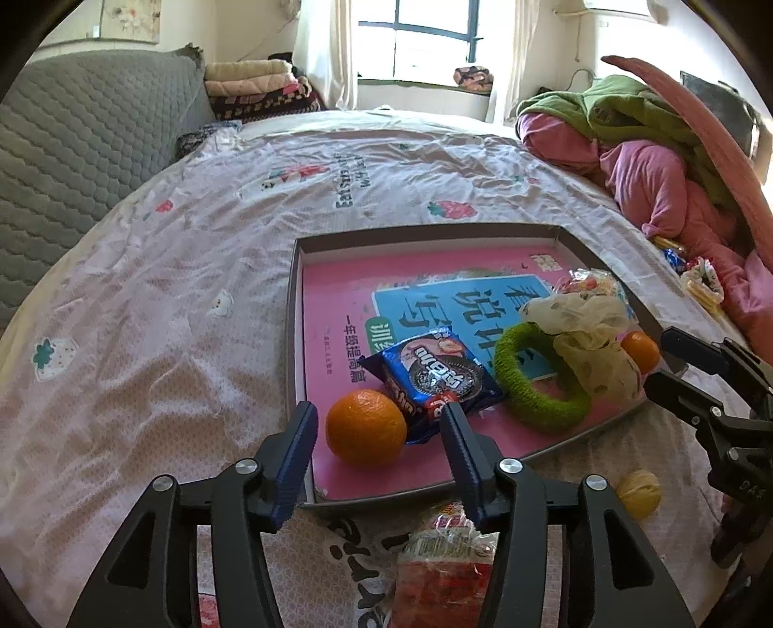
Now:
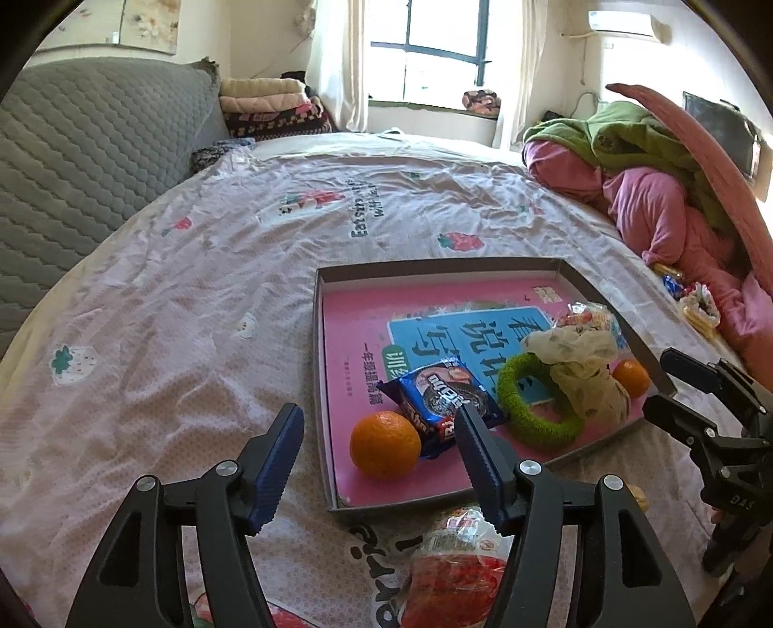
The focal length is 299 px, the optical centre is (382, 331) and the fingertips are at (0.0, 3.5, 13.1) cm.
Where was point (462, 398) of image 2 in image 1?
[454, 374]
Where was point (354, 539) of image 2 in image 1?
[334, 536]
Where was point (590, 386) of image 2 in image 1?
[598, 359]
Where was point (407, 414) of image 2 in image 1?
[391, 392]
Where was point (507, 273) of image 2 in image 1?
[503, 240]
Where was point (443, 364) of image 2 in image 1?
[432, 335]
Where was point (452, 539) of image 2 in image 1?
[442, 542]
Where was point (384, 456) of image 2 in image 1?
[364, 442]
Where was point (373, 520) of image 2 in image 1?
[356, 513]
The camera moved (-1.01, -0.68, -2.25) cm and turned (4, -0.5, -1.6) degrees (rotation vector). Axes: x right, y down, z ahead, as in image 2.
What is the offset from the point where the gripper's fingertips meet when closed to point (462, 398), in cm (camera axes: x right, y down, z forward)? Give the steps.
Same point in image 1: (454, 374)
Lens distortion: small
Without the rotation = (454, 374) rotated by (-4, 0.5, 1.6) degrees = (456, 398)
Shift in x = 456 - 462 = -6 px, too small to triangulate
Depth: about 18.1 cm
Right of the camera: about 5.1 cm
Down from the camera: about 4.2 cm
Offset = (right, down, depth) - fingertips = (5.1, 4.2, 18.1) - (0.0, 3.5, 13.1) = (5.1, 0.7, 5.0) cm
Between the fingers? no
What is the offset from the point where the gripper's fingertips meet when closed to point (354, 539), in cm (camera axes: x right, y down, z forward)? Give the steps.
Same point in image 1: (334, 536)
Lens distortion: too large to triangulate
Depth: about 13.6 cm
Right of the camera: about -1.5 cm
Down from the camera: about 11.5 cm
Offset = (right, down, depth) - fingertips = (-1.5, 11.5, 13.6) - (0.0, 3.5, 13.1) = (-1.5, 8.0, 0.5) cm
Between the fingers? no
